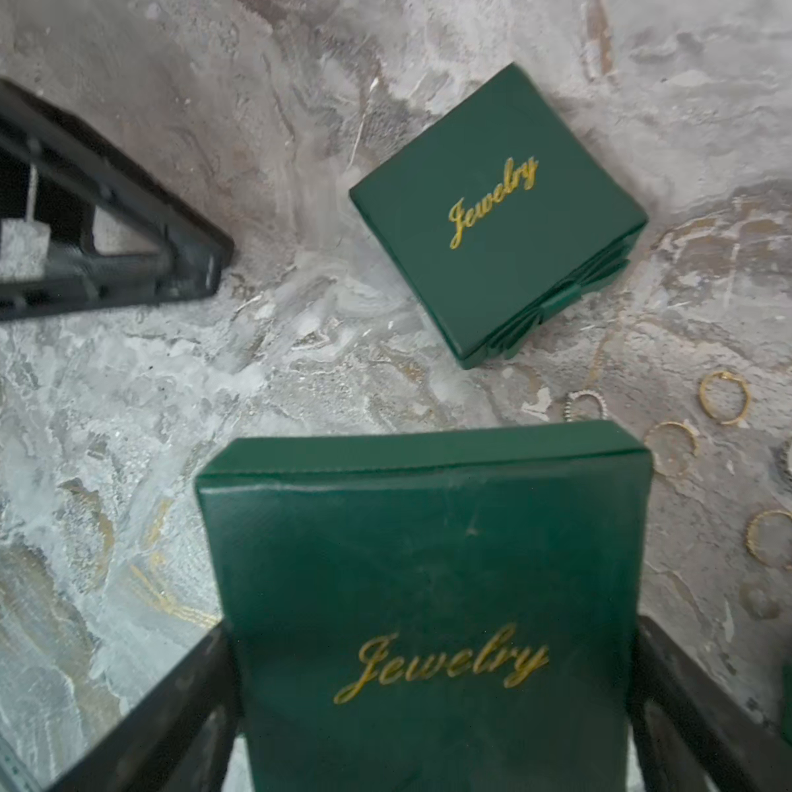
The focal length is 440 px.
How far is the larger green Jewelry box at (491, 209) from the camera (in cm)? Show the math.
Real size ~ 8.9 cm
Opposite edges: (428, 128), (566, 305)
Apparent size = sqrt((566 - 428)**2 + (305 - 128)**2) = 224 px
Depth = focal length * real size / apparent size = 440 * 8.9 / 224 = 17.5 cm
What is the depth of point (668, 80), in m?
0.21
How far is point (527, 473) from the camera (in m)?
0.08
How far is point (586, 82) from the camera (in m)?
0.21
